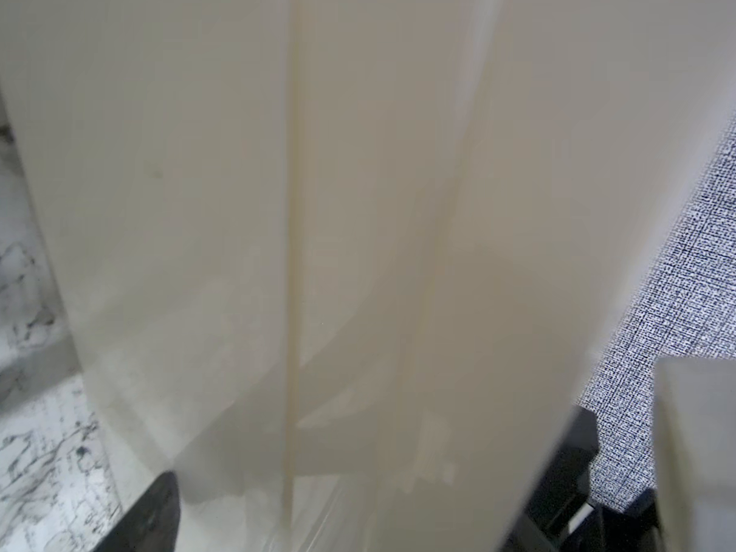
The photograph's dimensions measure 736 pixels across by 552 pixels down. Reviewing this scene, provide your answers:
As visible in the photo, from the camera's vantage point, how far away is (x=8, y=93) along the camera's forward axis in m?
0.057

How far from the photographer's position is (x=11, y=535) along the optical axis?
3.45 inches

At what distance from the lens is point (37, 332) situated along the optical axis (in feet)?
0.251

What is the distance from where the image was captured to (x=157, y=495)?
8.1 cm

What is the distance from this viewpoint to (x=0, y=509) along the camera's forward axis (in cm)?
8.3

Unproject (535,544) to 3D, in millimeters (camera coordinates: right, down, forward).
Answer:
(29, 45, 81)

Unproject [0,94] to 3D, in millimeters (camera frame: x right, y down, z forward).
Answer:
(-60, -28, 57)

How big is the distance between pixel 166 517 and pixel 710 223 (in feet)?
2.178

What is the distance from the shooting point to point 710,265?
0.571 metres

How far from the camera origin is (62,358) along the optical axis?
0.275 ft

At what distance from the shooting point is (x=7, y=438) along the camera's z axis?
7.9 centimetres

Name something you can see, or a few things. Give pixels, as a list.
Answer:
- cream wall (196, 202)

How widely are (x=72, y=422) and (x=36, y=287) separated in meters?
0.037

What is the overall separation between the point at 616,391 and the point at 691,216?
0.838 ft

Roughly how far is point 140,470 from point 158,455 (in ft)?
0.045
